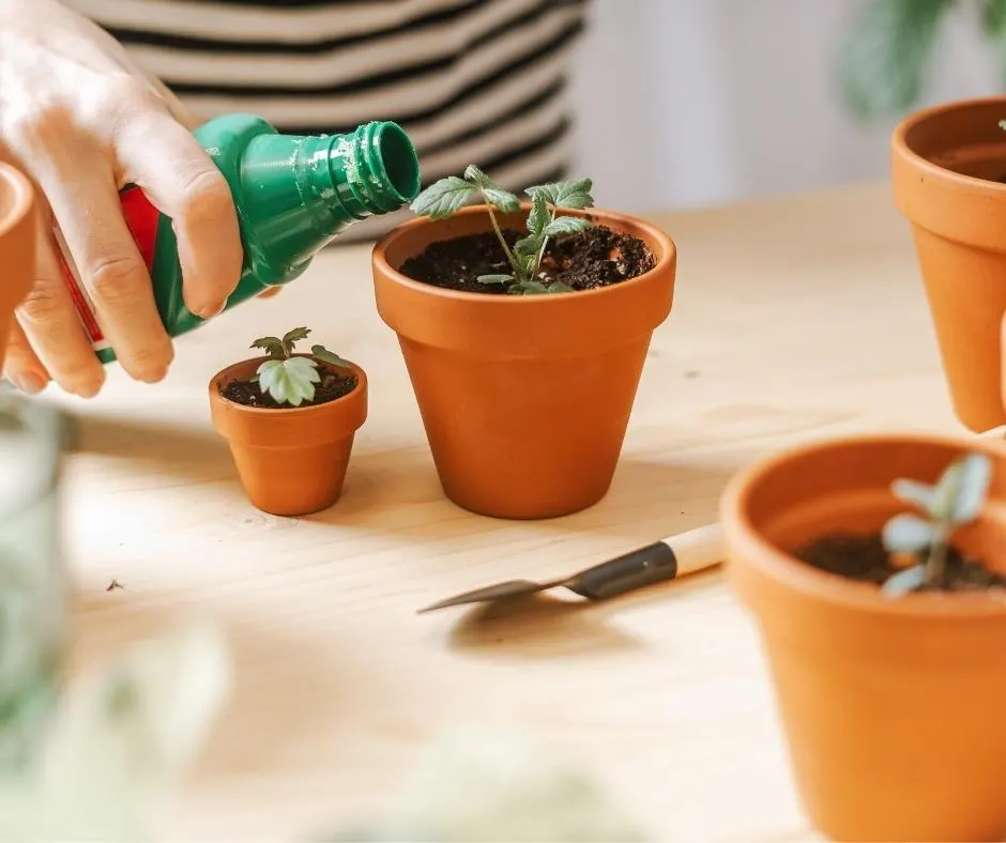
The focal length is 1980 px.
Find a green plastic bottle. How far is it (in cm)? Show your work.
Pixel: (269, 208)
Opposite edges: (76, 301), (410, 140)
Span in the image = sqrt((410 - 76)**2 + (301 - 140)**2) = 371 px
Actual span ~ 12.9 cm
Depth = focal length * actual span / span in the image = 1980 * 12.9 / 371 = 68.8 cm
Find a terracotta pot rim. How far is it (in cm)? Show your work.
Pixel: (527, 300)
Opposite edges: (375, 265), (676, 253)
Span in the image = sqrt((676 - 375)**2 + (265 - 253)**2) = 301 px
Actual span ~ 10.4 cm
Depth = focal length * actual span / span in the image = 1980 * 10.4 / 301 = 68.4 cm
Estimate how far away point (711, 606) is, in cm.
62.0
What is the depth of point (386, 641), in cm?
60.6
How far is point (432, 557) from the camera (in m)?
0.653
